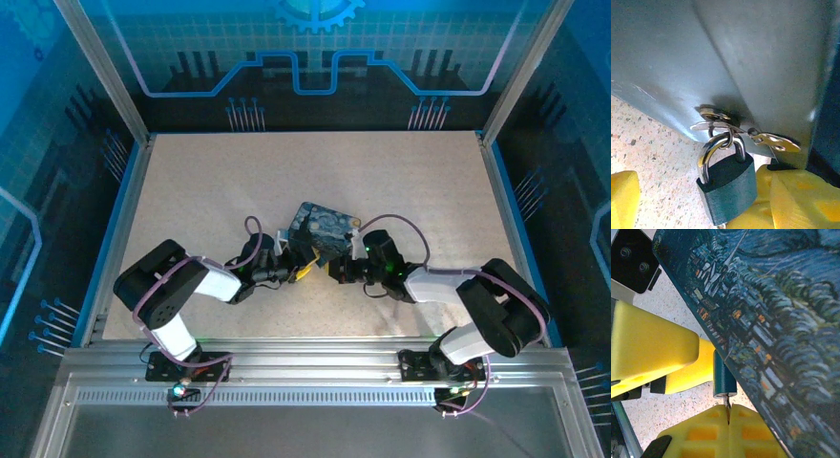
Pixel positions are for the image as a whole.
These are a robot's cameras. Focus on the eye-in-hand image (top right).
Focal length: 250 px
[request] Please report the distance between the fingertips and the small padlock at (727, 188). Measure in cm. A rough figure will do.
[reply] About 1 cm
